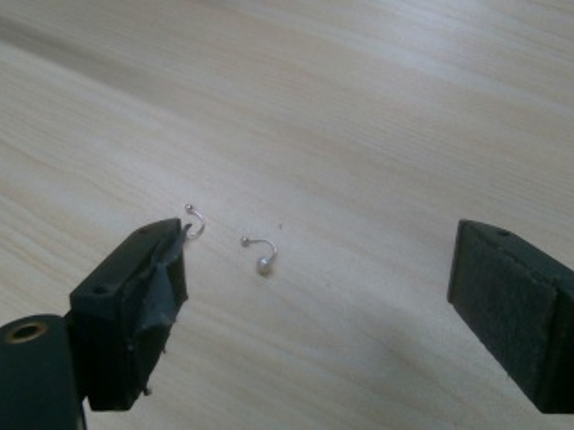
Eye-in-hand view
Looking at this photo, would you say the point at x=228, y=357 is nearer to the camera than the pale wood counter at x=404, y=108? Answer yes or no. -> Yes.
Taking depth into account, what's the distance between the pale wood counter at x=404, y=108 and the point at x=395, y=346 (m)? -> approx 0.101 meters
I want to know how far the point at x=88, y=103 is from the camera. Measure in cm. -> 18.5 centimeters from the camera.
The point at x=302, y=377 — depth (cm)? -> Somewhere near 12.6 centimeters.
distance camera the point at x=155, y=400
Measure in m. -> It's roughly 0.125 meters from the lens.
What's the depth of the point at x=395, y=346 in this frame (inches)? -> That's 5.1 inches.
